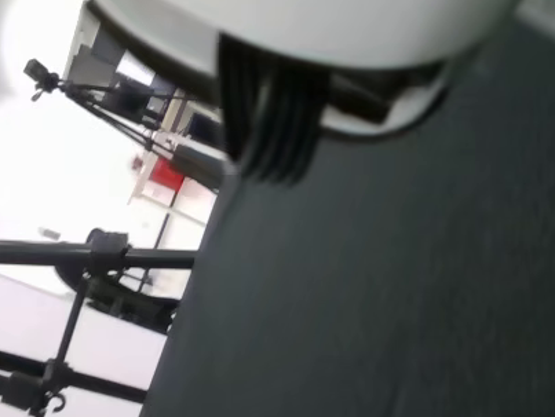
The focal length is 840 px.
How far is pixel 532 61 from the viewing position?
0.213m

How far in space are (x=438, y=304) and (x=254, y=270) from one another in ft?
0.856

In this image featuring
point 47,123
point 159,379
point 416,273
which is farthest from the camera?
point 47,123

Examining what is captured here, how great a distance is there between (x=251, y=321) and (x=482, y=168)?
0.216m

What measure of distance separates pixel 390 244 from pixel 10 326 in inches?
70.53

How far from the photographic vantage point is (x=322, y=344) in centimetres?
27.9

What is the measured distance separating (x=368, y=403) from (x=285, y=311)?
13.3 cm

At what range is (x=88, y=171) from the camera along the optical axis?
5.433 metres

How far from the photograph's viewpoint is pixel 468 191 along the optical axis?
0.215 m

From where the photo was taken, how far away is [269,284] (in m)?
0.404

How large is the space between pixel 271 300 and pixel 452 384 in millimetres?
208

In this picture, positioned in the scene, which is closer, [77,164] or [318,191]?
[318,191]

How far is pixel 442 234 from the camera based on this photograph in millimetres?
219

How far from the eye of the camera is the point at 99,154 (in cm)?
541.9

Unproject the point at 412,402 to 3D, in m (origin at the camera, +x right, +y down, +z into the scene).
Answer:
(0.031, 0.045, 0.193)

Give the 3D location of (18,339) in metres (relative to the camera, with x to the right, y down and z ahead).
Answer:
(-0.574, 0.293, 1.916)

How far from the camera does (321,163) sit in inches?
16.03

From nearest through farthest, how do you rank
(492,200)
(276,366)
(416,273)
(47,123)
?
(492,200)
(416,273)
(276,366)
(47,123)

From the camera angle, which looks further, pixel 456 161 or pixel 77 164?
pixel 77 164

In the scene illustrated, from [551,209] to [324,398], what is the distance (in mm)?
111

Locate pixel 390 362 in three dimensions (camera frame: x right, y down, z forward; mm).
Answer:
(29, 40, 216)

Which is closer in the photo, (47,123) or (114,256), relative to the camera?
(114,256)

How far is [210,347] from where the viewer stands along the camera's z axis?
1.604 ft
